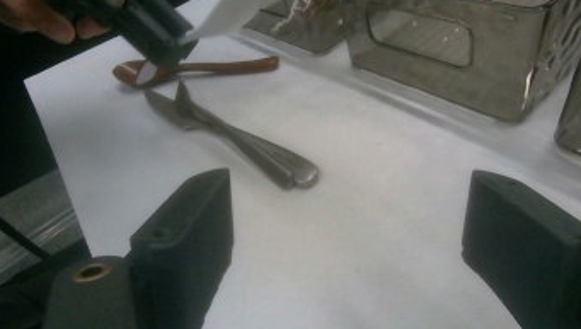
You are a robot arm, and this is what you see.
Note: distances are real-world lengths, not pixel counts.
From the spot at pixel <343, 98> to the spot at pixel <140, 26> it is 0.15 m.
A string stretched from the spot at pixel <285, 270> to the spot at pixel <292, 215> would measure 0.04 m.
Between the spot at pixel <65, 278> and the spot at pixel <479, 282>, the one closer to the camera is the spot at pixel <65, 278>.
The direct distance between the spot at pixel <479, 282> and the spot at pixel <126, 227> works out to 0.22 m.
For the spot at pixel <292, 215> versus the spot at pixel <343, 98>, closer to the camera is the spot at pixel <292, 215>.
